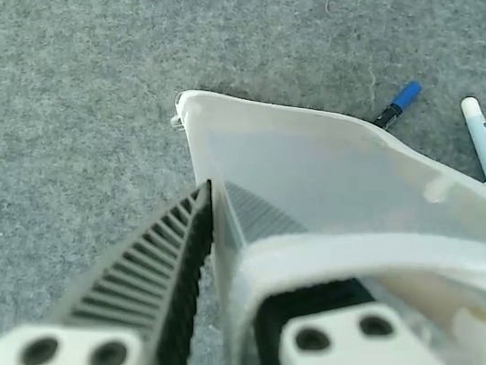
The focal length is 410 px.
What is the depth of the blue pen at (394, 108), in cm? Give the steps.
True span ≈ 4.2 cm
Edge pixels: (379, 126), (418, 83)
Span in the image = sqrt((418 - 379)^2 + (126 - 83)^2) = 58 px
Depth = focal length * true span / span in the image = 410 * 4.2 / 58 = 29.7 cm
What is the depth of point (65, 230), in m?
0.267
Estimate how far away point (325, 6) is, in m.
0.301
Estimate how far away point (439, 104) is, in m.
0.289
